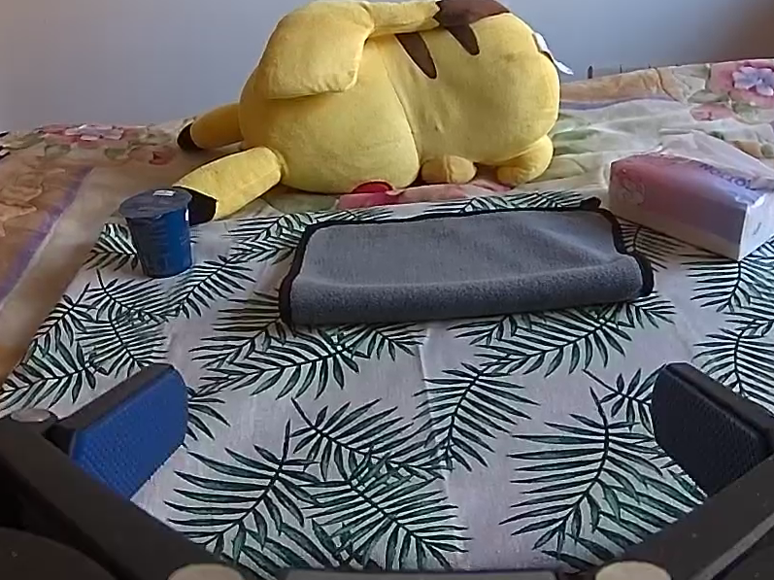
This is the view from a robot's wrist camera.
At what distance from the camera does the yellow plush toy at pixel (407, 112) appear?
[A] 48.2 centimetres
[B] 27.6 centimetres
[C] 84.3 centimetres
C
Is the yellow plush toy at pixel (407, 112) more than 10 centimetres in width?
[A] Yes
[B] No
A
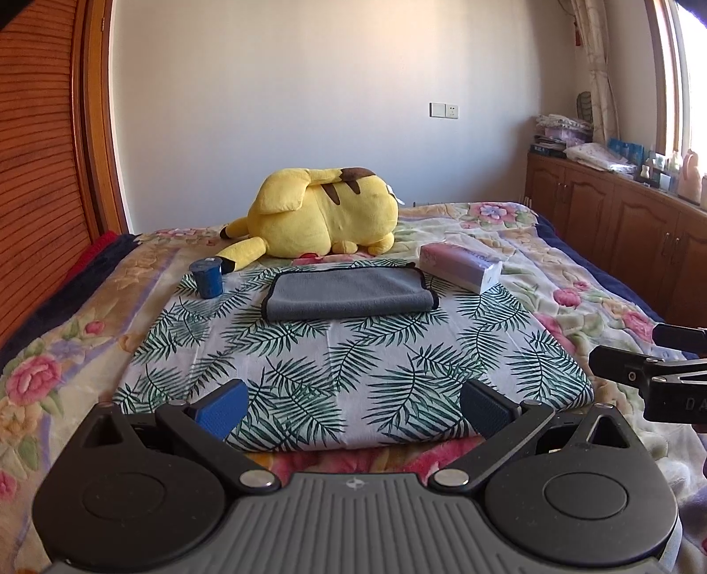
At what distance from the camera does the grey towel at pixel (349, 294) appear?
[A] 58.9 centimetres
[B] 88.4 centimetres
A
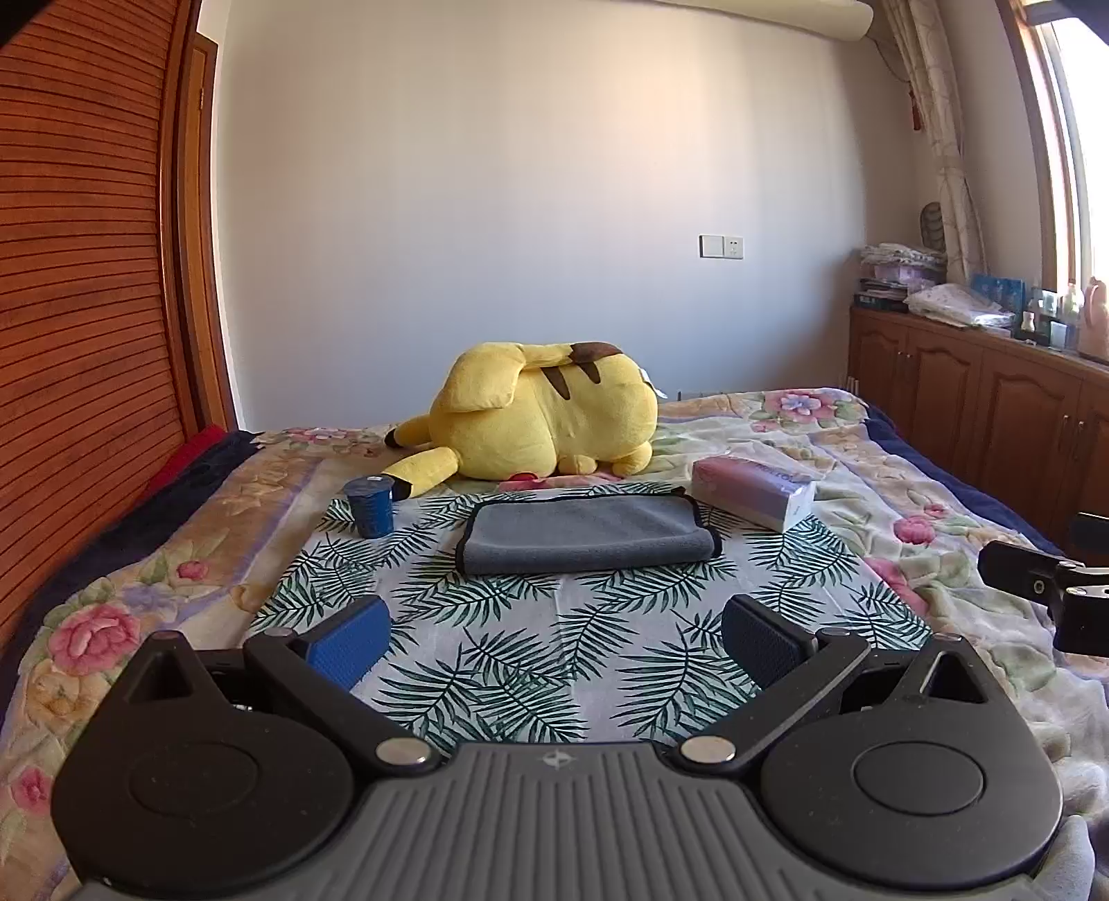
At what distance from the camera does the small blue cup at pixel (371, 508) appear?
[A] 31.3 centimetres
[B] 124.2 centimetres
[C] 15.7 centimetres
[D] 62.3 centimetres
D
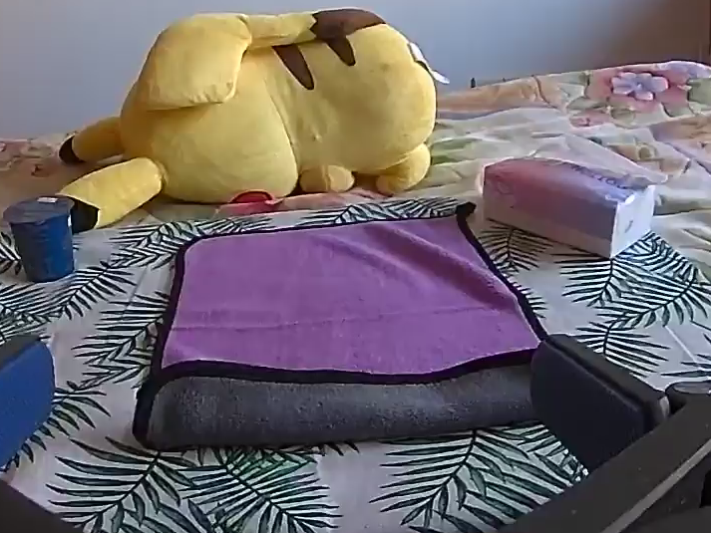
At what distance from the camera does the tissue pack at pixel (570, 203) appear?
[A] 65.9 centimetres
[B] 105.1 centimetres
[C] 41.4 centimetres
A
